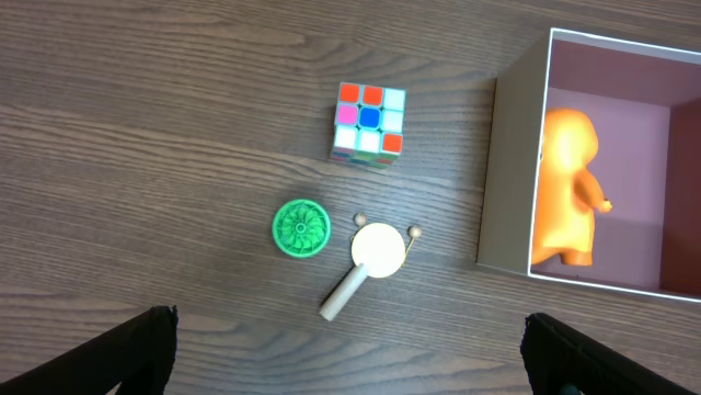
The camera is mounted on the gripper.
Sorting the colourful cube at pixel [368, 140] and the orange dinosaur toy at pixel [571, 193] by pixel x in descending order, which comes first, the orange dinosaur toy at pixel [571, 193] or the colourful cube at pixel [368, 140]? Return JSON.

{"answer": "the orange dinosaur toy"}

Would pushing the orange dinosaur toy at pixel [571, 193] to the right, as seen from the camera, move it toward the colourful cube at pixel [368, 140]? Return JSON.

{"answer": "no"}

